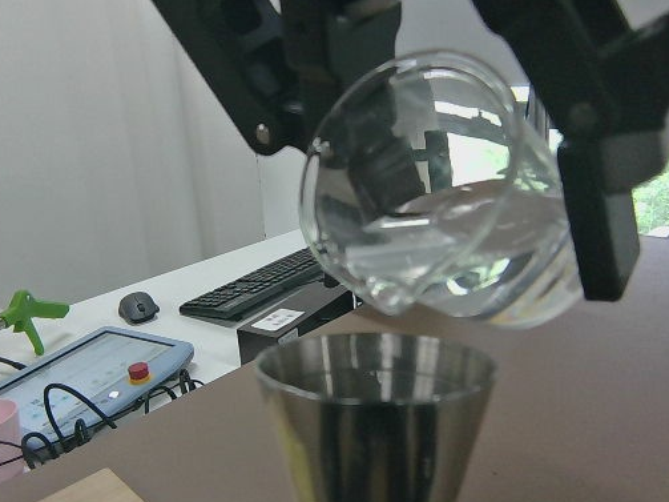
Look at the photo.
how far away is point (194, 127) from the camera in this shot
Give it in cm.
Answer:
247.9 cm
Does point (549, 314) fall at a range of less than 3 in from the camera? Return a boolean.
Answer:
False
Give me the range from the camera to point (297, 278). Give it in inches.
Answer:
51.3 in
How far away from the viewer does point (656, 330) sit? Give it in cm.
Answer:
79.5 cm
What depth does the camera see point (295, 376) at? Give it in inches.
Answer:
5.8 in
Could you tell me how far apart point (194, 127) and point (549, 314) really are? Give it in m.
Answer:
2.442 m
